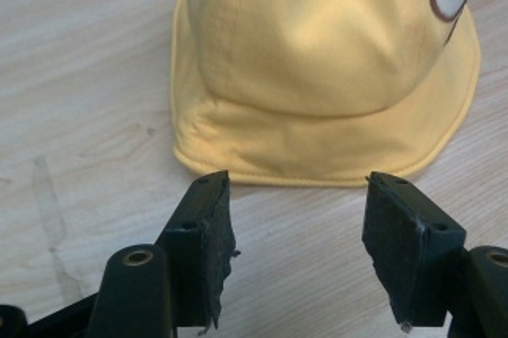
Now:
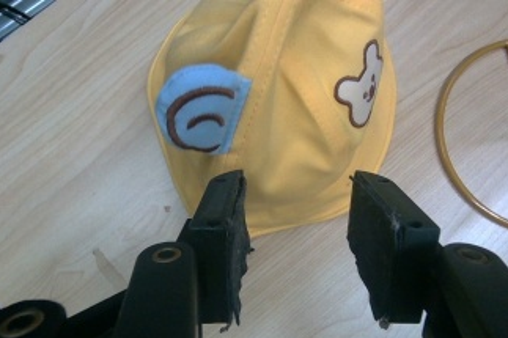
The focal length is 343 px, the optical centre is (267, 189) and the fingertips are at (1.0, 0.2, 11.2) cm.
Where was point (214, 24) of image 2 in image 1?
out of view
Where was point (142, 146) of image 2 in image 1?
[149, 63]
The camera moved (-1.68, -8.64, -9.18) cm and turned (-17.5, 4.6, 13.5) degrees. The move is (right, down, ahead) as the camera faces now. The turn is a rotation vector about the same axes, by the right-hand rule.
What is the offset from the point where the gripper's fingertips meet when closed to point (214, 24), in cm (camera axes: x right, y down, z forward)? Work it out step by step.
Same point in image 1: out of view, so can't triangulate
Depth ~ 18.2 cm
Right of the camera = (x - centre x) * depth / focal length = (214 - 267) * 18.2 / 343 = -2.8 cm
Down from the camera = (y - centre y) * depth / focal length = (24 - 189) * 18.2 / 343 = -8.8 cm
Offset = (right, down, depth) - fingertips = (-2.8, -8.8, 18.2) - (1.0, 0.2, 11.2) = (-3.8, -9.0, 7.0) cm
If I closed now, would that point be between the fingertips? no
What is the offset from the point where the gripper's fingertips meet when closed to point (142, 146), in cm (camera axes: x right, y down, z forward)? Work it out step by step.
Same point in image 1: (149, 63)
Lens distortion: small
Corrected for the turn = (149, 63) rotated by (17.5, -4.6, -13.5) degrees = (47, -38)
Disparity in y = -38 - 146 = -184 px
Pixels from centre = -38 - 189 = -227 px
Depth = (focal length * move down - pixels from centre * move ahead) / disparity = (343 * (-8.64) - (-227) * (-9.18)) / (-184) = (-2963.52 - 2083.86) / (-184) = -5047.38 / (-184) = 27.4 cm
Right of the camera = (x - centre x) * depth / focal length = (142 - 267) * 27.4 / 343 = -10.0 cm
Down from the camera = (y - centre y) * depth / focal length = (146 - 189) * 27.4 / 343 = -3.4 cm
Offset = (right, down, depth) - fingertips = (-10.0, -3.4, 27.4) - (1.0, 0.2, 11.2) = (-11.0, -3.6, 16.2) cm
If I closed now, would that point be between the fingertips? no
